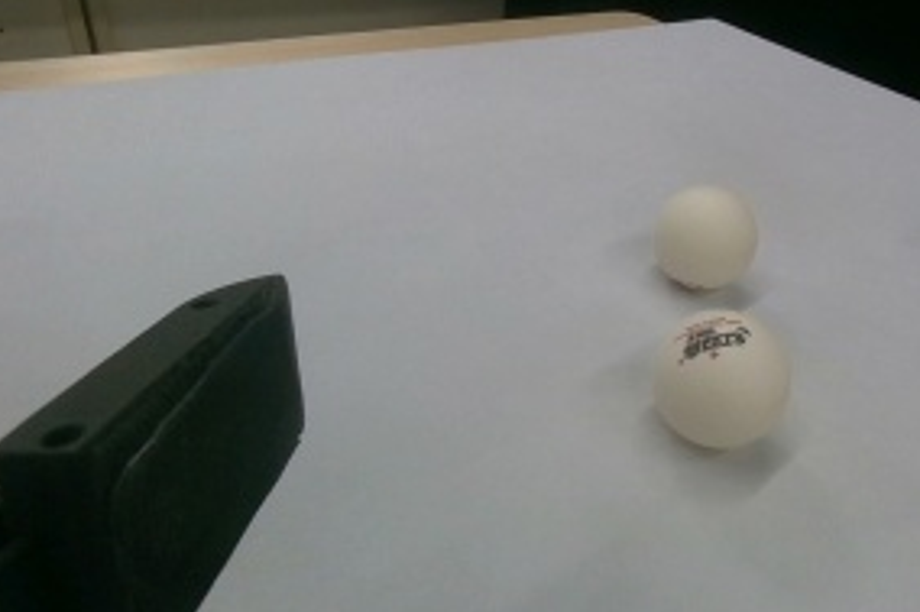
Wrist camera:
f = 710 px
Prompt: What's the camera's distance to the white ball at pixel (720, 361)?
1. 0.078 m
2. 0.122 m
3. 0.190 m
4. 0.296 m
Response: 3.

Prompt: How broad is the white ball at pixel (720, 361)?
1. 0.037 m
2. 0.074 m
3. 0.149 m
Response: 1.

